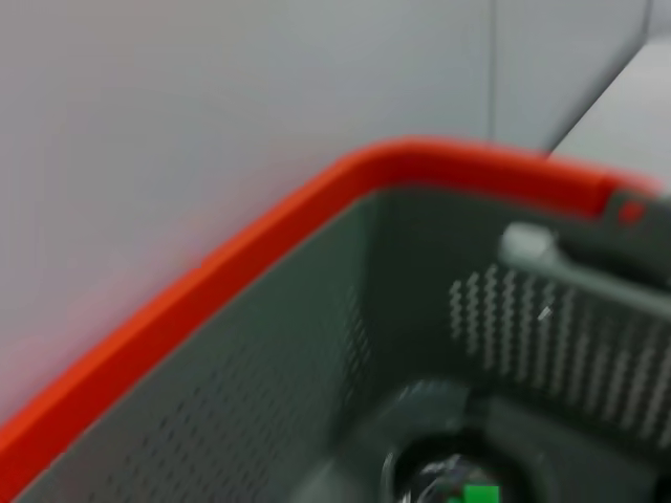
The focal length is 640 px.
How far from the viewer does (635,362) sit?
0.32m

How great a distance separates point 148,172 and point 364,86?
13.8 cm

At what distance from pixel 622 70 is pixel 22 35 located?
2.065 feet

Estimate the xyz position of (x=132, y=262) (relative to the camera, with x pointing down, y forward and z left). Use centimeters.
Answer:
(0.3, 25.9, 7.9)

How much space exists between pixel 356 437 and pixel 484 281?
135 millimetres

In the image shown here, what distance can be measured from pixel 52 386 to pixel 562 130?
51.3 centimetres

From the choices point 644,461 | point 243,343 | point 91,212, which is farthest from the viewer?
point 644,461

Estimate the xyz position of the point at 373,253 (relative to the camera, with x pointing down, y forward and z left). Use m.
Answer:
(-0.001, 0.340, -0.024)

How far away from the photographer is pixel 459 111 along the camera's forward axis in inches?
16.99

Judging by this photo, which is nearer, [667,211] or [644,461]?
[667,211]

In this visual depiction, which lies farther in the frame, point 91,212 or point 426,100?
point 426,100

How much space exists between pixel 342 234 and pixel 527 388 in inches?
6.29

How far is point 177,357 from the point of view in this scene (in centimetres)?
26.4

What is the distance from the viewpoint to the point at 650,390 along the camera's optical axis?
0.33m

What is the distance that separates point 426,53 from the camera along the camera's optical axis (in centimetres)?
37.5

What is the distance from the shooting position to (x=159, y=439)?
0.28 metres

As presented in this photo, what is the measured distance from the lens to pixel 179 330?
25.9 cm

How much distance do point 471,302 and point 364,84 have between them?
134 millimetres

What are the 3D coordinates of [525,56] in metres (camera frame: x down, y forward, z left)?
(-0.150, 0.483, -0.148)

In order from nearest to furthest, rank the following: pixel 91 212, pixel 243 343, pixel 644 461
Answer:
pixel 91 212
pixel 243 343
pixel 644 461

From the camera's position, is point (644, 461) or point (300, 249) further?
point (644, 461)

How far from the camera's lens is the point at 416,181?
0.32 m

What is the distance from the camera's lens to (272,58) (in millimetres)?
278
